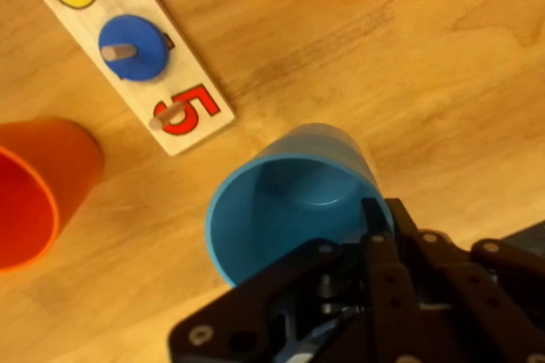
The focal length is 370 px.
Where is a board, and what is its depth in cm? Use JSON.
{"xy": [153, 91], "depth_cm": 24.0}
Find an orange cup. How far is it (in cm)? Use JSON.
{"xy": [56, 171], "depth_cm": 20.1}
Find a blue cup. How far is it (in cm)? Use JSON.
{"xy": [294, 201], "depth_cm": 22.3}
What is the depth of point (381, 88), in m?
0.268
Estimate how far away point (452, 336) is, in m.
0.086
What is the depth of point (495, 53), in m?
0.267
